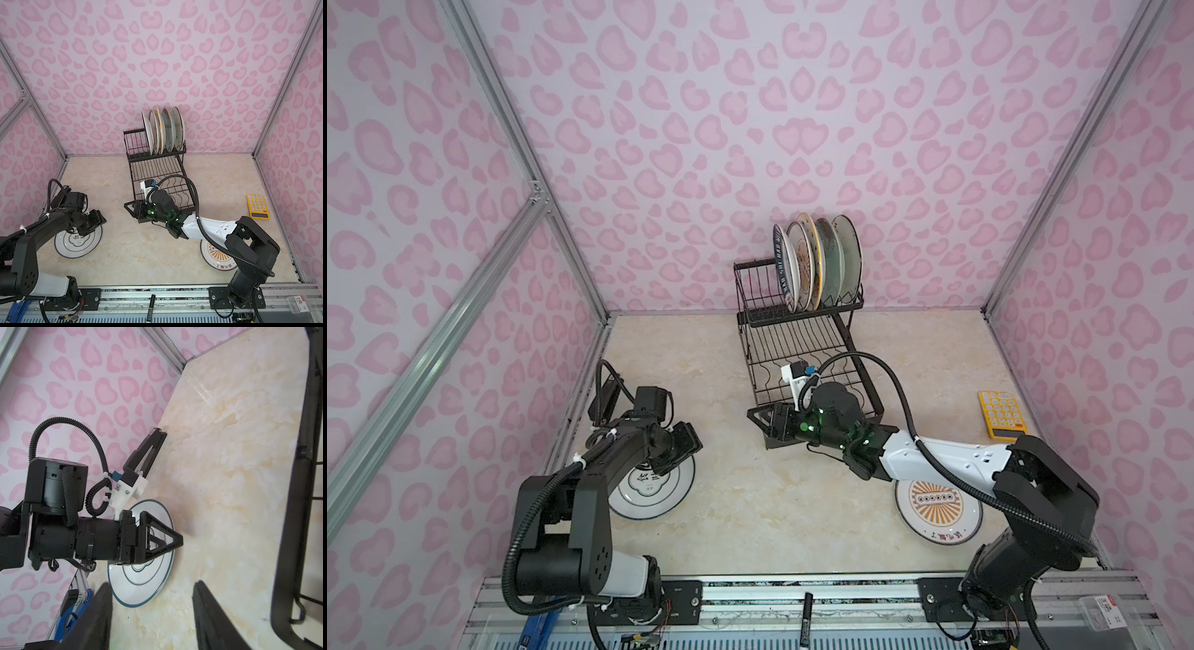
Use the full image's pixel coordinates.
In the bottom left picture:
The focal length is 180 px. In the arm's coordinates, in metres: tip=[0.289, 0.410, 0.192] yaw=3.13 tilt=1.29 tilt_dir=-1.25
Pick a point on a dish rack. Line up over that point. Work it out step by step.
Dish rack: at (296, 494)
Spot straight below the gripper: (279, 615)
Error right in the picture ≈ 0.069 m
Error up in the picture ≈ 0.078 m
Picture right, in the arm's axes = (cos(yaw), sin(yaw)) = (cos(3.13), sin(3.13)) = (-1.000, 0.012)
Picture up, in the arm's axes = (-sin(yaw), cos(yaw)) = (-0.012, -1.000)
Move = error right × picture right + error up × picture up = 0.069 × (-1.000, 0.012) + 0.078 × (-0.012, -1.000) = (-0.070, -0.077) m
Target = tip + move = (0.289, 0.410) + (-0.070, -0.077) = (0.219, 0.333) m
Length of the move = √((-0.070)² + (-0.077)²) = 0.104 m
Lined up before moving (within 0.02 m)? 0.104 ≥ 0.02, so no
